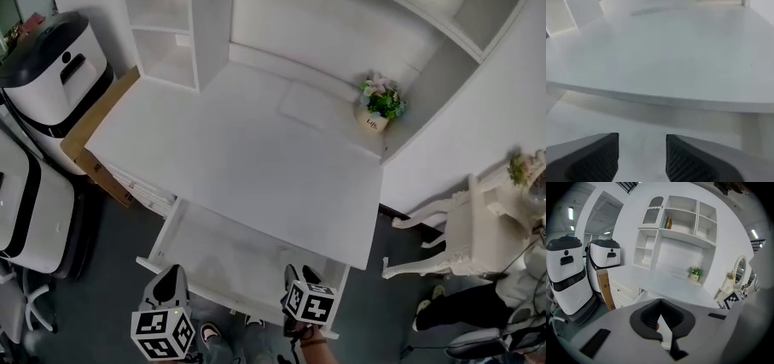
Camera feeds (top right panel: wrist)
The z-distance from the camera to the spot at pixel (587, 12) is 546 millimetres.
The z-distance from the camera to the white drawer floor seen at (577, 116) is 303 millimetres.
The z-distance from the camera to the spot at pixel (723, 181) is 55 millimetres.
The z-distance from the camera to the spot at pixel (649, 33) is 273 millimetres.
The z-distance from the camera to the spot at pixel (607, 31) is 355 millimetres.
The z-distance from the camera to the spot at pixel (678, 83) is 151 millimetres.
